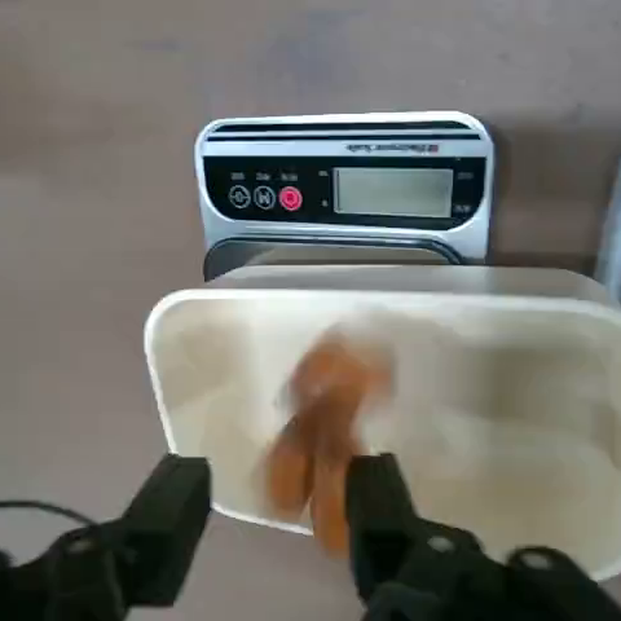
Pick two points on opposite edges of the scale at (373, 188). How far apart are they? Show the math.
True size ≈ 14.9 cm
Edge pixels: (199, 200), (492, 183)
Apparent size = sqrt((492 - 199)^2 + (200 - 183)^2) = 293 px
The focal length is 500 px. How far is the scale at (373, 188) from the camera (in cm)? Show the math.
Depth = focal length * true size / apparent size = 500 * 14.9 / 293 = 25.4 cm
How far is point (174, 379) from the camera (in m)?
0.230
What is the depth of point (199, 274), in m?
0.310
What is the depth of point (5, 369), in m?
0.419
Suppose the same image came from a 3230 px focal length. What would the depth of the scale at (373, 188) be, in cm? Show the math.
Depth = focal length * true size / apparent size = 3230 * 14.9 / 293 = 164.3 cm
